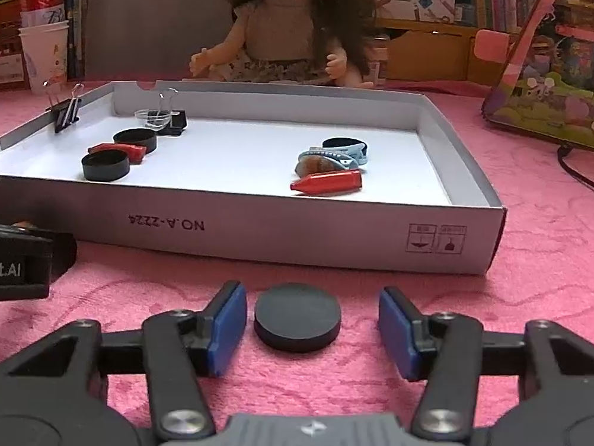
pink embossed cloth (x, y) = (587,286)
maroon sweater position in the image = Not in the image
